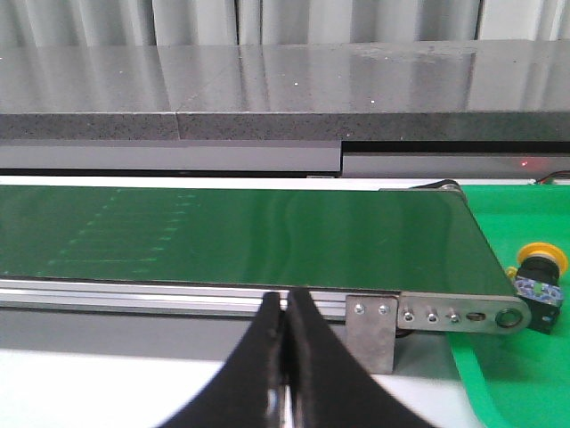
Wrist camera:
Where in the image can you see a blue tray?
Not in the image.

